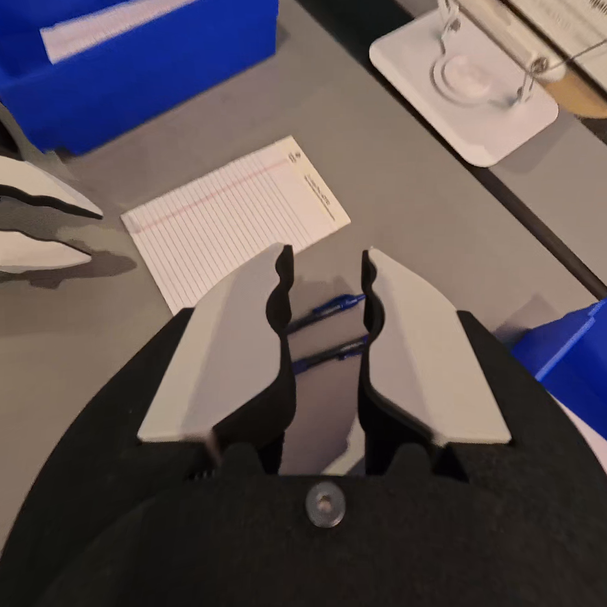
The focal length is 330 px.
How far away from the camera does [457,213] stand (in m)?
0.354

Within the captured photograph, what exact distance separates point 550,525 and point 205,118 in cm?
43.7

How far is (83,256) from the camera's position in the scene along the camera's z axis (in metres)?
0.259

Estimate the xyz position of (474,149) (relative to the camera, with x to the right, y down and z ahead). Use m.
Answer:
(0.208, -0.187, 0.367)

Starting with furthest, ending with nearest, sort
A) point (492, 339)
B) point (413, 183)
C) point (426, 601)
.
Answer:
point (413, 183) → point (492, 339) → point (426, 601)

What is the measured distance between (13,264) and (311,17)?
0.448 metres

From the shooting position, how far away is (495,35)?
24.1 cm

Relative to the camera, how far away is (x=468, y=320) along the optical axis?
0.087 m

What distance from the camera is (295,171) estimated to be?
36.0cm

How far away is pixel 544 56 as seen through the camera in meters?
0.225

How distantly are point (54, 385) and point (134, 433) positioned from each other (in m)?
0.314

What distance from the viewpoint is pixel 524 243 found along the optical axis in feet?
1.138

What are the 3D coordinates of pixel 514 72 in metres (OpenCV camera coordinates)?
(0.282, -0.307, 0.390)

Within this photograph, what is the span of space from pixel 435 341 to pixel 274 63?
0.447m

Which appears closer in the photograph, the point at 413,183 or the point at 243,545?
the point at 243,545

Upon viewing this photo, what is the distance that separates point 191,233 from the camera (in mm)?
345

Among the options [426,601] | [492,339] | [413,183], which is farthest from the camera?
[413,183]

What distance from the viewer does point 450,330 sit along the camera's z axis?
0.277 feet

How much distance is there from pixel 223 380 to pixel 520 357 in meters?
0.296

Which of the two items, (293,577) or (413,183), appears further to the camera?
(413,183)

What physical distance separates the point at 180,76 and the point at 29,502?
1.333 feet

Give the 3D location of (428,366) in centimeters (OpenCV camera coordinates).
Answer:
(2.9, 1.4, 7.5)
